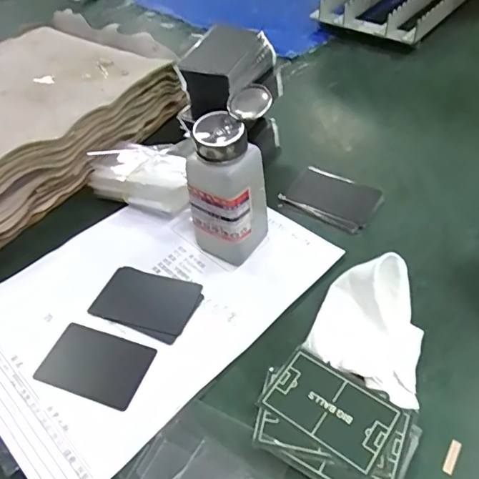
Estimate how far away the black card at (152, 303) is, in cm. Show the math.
Edge pixels: (106, 284), (192, 315)
Physical span ≈ 7.9 cm
Apparent span = sqrt((192 - 106)^2 + (315 - 284)^2) = 91 px
Focal length ≈ 470 px
Distance = focal length * physical span / apparent span = 470 * 7.9 / 91 = 40.8 cm
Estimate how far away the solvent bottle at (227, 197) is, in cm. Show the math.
Edge pixels: (218, 110), (235, 265)
Physical span ≈ 13.2 cm
Apparent span = sqrt((235 - 218)^2 + (265 - 110)^2) = 156 px
Distance = focal length * physical span / apparent span = 470 * 13.2 / 156 = 39.8 cm
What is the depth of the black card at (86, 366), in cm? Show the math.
Edge pixels: (51, 348), (141, 382)
Physical span ≈ 7.6 cm
Apparent span = sqrt((141 - 51)^2 + (382 - 348)^2) = 96 px
Distance = focal length * physical span / apparent span = 470 * 7.6 / 96 = 37.2 cm
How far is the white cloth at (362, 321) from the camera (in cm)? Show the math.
Edge pixels: (393, 252), (393, 404)
Physical span ≈ 11.2 cm
Apparent span = 404 - 252 = 152 px
Distance = focal length * physical span / apparent span = 470 * 11.2 / 152 = 34.6 cm
